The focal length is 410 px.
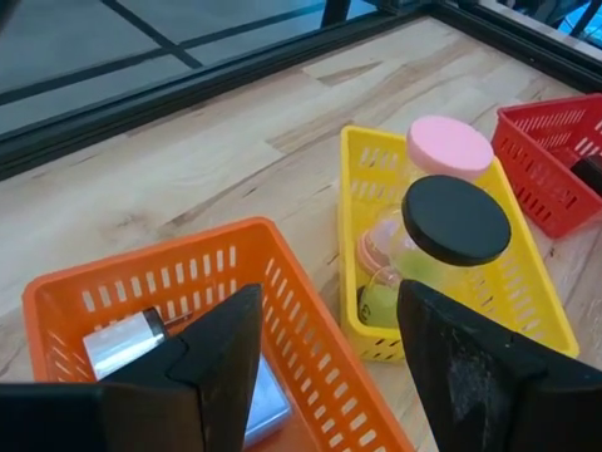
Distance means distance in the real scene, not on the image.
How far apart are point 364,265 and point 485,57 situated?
42.3cm

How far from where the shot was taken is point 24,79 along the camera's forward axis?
1.690 m

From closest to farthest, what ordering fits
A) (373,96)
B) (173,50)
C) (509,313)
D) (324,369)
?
(324,369), (509,313), (373,96), (173,50)

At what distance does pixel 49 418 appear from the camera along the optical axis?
3.4 cm

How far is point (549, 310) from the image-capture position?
0.685 ft

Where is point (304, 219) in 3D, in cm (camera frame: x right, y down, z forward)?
(0.2, -0.5, 29.2)

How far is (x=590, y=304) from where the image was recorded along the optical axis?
0.289 metres

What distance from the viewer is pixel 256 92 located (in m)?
0.386

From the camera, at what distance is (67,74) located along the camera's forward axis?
1.764 metres

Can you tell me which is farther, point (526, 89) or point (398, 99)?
point (526, 89)

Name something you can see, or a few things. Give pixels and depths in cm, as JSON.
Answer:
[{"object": "black-capped cylinder", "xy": [454, 220], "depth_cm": 16.9}, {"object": "pink-capped cylinder", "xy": [448, 148], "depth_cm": 20.1}]

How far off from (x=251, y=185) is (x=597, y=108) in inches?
13.56

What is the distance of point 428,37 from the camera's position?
21.61 inches

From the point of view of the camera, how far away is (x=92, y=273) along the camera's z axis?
173 mm

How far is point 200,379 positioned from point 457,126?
201mm

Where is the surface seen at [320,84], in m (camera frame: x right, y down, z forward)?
(0.020, -0.144, 0.417)

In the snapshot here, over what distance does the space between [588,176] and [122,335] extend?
37.8cm
